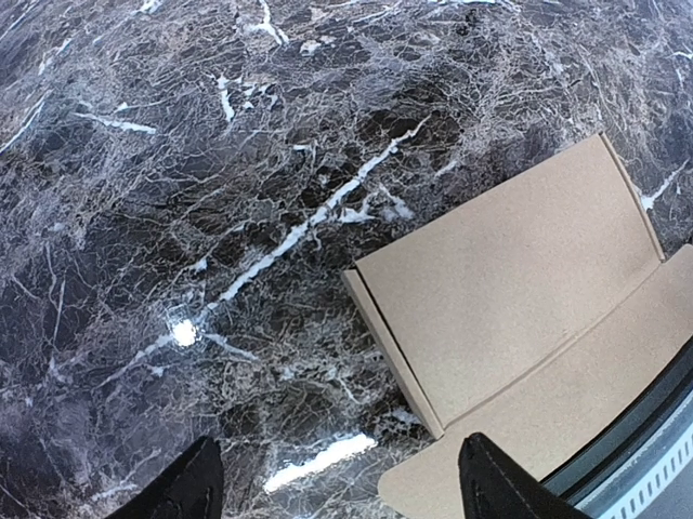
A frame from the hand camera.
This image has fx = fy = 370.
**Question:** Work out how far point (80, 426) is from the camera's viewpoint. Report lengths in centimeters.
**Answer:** ~19.5 cm

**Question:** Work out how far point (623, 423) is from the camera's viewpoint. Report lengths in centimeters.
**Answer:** ~20.4 cm

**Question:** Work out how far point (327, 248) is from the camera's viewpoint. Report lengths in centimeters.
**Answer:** ~21.6 cm

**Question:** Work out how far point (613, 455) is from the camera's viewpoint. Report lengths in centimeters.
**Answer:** ~20.0 cm

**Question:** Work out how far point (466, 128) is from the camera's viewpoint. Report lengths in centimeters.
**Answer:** ~22.9 cm

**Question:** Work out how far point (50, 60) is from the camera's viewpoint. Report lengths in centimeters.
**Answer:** ~23.3 cm

